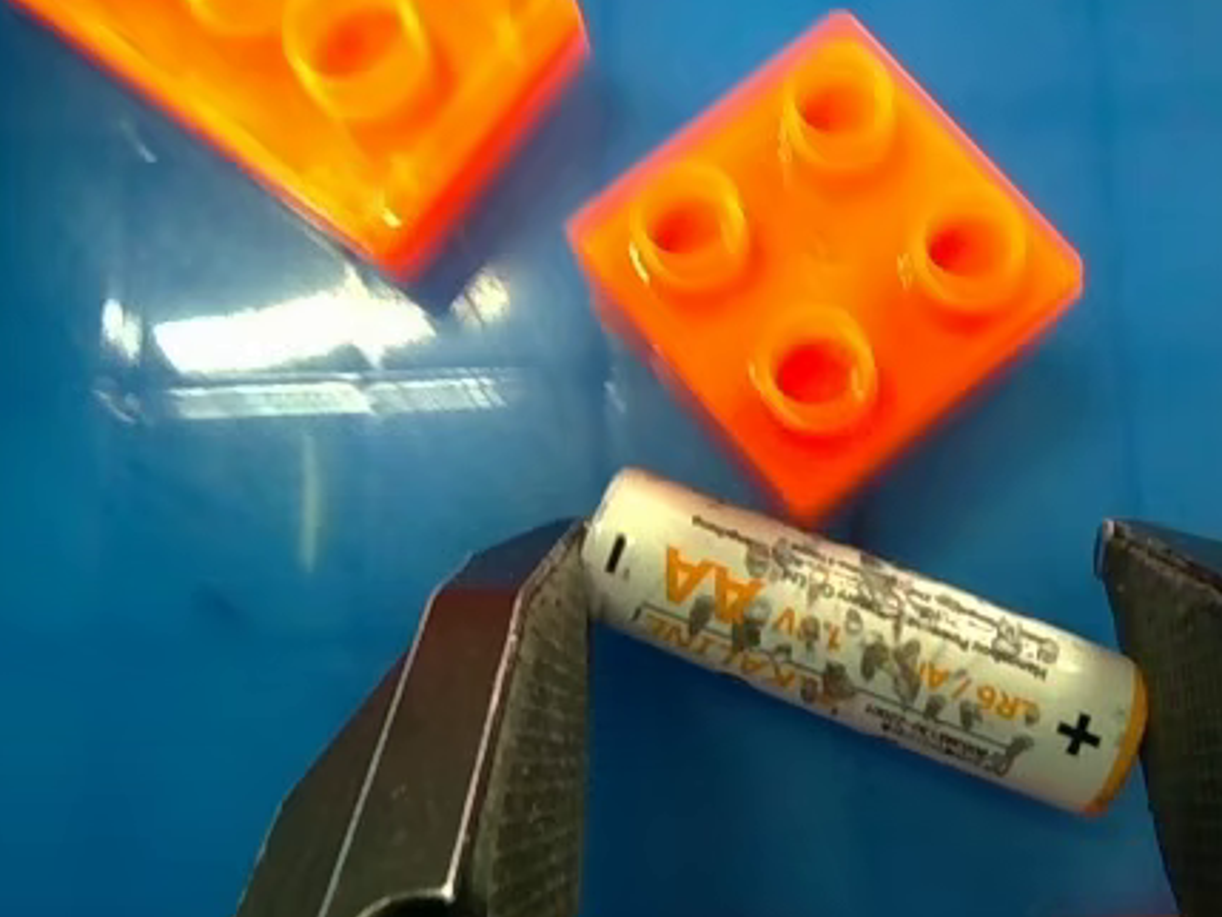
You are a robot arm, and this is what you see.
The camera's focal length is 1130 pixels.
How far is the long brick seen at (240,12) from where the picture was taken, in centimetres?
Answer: Approximately 9.8 cm
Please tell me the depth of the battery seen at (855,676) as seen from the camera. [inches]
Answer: Approximately 3.7 in
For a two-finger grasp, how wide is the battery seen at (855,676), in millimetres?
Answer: Approximately 14 mm
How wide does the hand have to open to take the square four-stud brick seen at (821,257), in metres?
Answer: Approximately 0.033 m
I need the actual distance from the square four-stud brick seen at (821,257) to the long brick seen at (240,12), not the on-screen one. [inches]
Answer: Approximately 2.2 in
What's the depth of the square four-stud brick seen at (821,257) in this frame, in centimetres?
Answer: Approximately 9.6 cm
